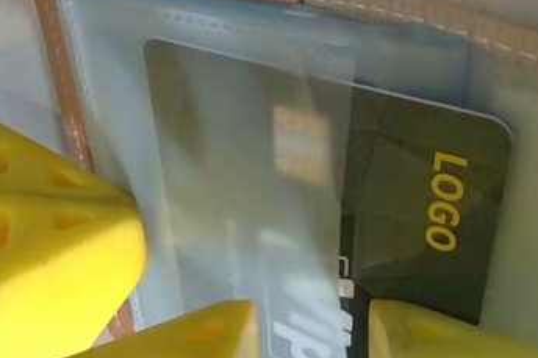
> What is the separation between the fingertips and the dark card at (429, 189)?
Around 3.0 centimeters
